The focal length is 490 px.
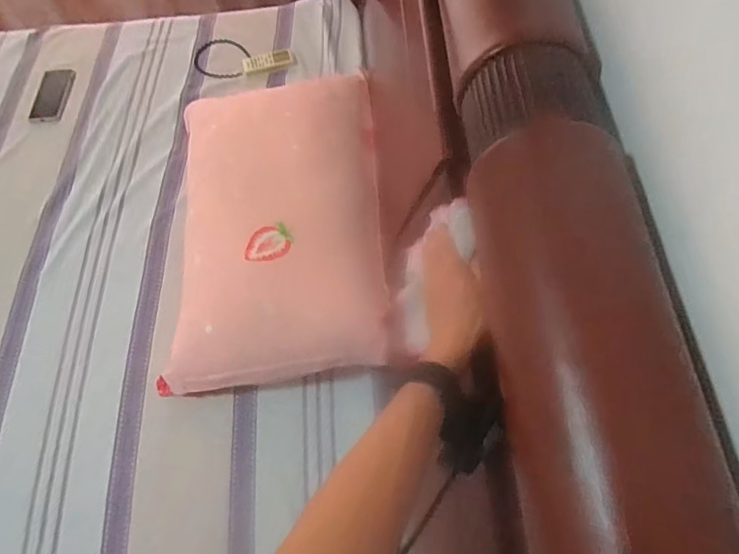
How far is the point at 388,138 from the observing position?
0.96 m

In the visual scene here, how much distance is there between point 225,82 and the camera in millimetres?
1155

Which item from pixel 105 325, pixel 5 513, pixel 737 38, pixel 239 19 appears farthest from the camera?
pixel 239 19

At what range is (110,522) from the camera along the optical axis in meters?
0.78

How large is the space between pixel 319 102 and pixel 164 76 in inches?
17.61

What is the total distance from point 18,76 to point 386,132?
92.5 centimetres

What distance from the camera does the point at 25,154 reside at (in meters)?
1.13

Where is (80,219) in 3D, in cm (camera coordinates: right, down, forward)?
(-60.4, -12.1, 103.1)

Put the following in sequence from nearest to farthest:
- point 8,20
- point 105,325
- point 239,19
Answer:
point 105,325 → point 239,19 → point 8,20

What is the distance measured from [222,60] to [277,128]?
1.196ft

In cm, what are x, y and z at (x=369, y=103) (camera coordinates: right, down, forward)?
(0.1, -35.7, 101.6)

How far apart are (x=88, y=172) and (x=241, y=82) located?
1.294ft

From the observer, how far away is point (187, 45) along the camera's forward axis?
1205mm

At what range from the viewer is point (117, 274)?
98.2 cm

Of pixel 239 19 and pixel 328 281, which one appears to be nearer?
pixel 328 281

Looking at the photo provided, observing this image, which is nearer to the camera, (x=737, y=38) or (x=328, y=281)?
(x=737, y=38)

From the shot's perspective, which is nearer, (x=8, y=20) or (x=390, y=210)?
(x=390, y=210)

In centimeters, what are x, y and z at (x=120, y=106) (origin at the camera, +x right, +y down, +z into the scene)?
(-57.2, -39.1, 113.2)

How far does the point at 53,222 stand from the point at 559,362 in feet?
3.43

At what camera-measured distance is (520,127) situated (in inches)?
16.44

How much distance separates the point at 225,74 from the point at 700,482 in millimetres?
1174

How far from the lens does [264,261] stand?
2.714ft

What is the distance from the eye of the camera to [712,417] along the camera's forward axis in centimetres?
32.5
